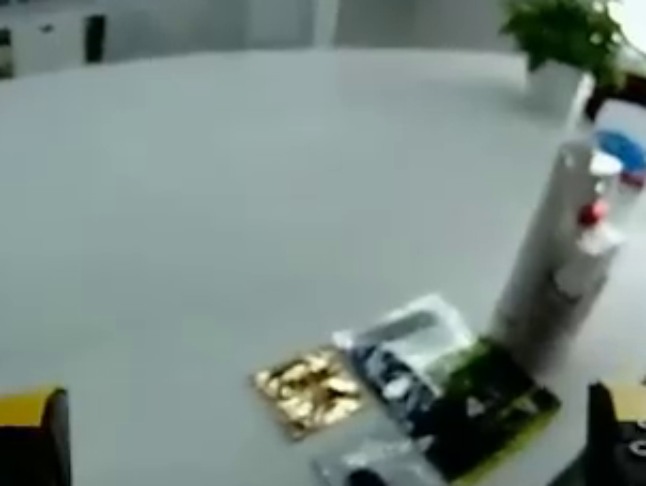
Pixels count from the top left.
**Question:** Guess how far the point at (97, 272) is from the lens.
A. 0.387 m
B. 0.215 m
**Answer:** A

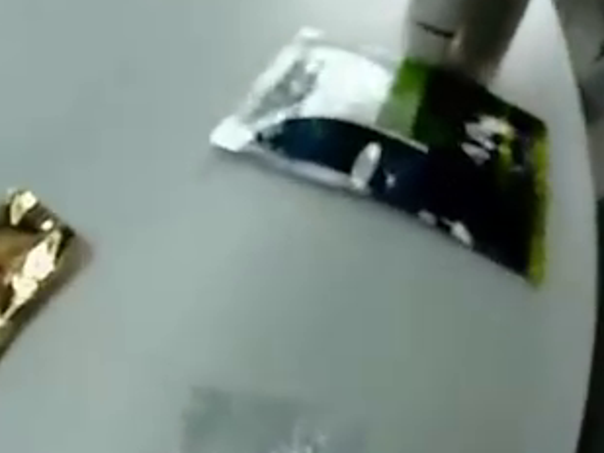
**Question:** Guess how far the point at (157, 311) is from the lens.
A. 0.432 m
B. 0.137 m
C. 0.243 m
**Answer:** B

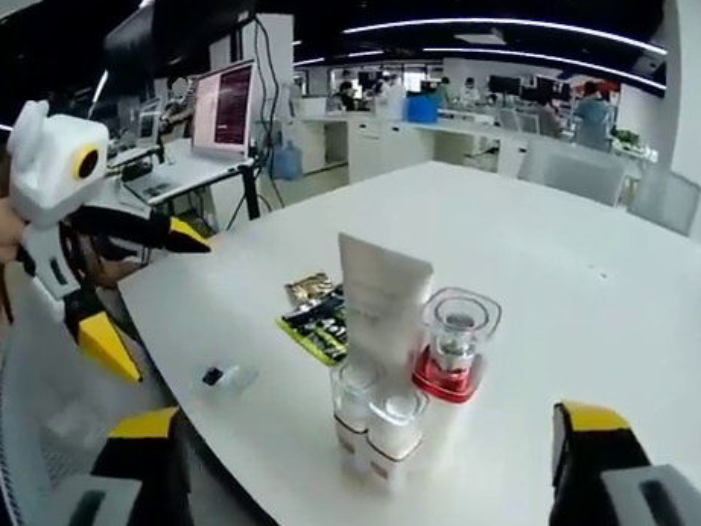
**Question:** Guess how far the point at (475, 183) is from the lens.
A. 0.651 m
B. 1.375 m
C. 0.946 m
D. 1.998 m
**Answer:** C

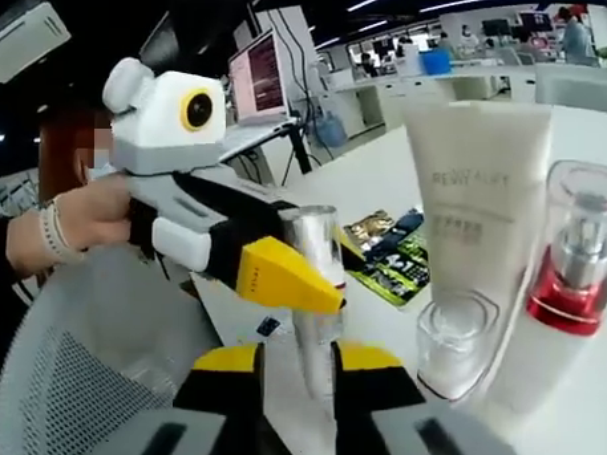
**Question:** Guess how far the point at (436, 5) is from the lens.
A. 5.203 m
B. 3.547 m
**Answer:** B

